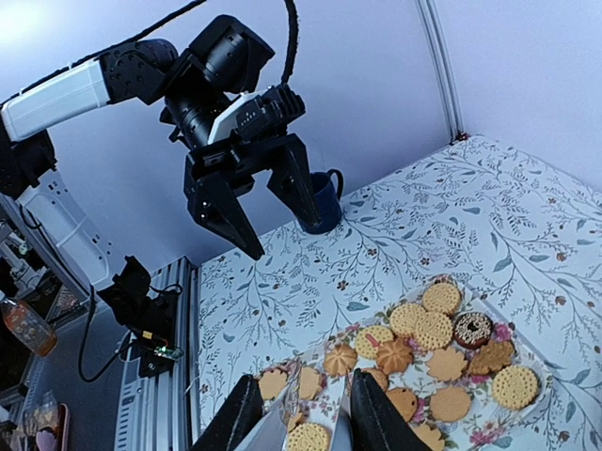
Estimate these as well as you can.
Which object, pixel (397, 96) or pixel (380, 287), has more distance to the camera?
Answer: Pixel (397, 96).
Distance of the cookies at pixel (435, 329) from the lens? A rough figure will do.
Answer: Approx. 33 centimetres.
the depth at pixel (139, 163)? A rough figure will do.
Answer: Approx. 59 centimetres.
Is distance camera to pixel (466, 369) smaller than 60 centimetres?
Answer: Yes.
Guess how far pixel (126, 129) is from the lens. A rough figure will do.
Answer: Approx. 55 centimetres.
